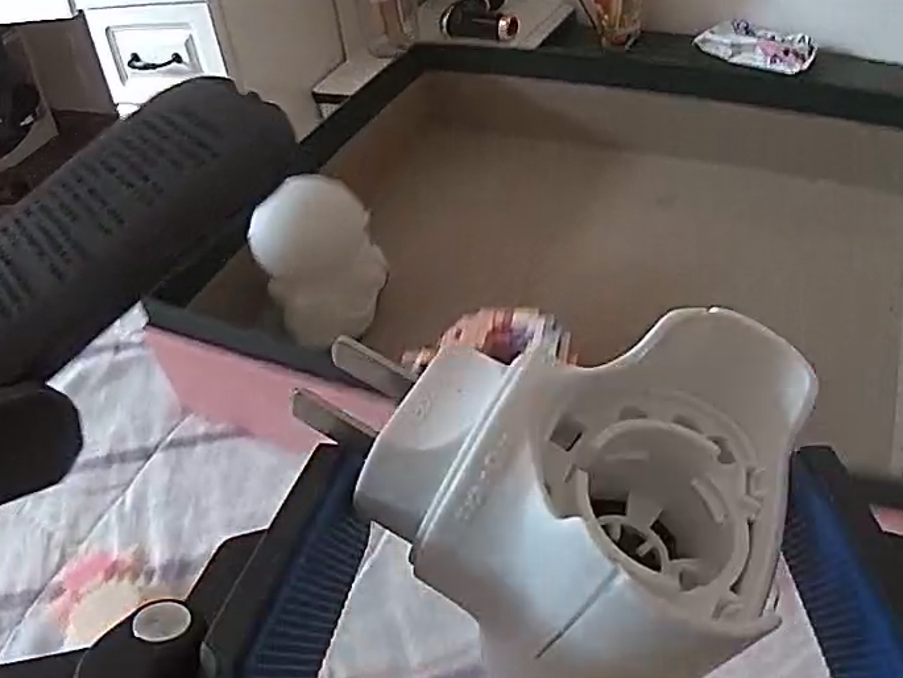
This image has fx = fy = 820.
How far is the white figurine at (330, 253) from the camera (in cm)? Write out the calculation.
True span ≈ 4.7 cm
Edge pixels: (267, 282), (372, 235)
Span in the image = √((372 - 267)² + (282 - 235)²) = 115 px
Distance from the camera = focal length × true span / span in the image = 820 × 4.7 / 115 = 33.5 cm
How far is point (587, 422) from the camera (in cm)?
10.3
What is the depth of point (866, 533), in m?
0.090
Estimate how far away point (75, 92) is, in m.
2.077
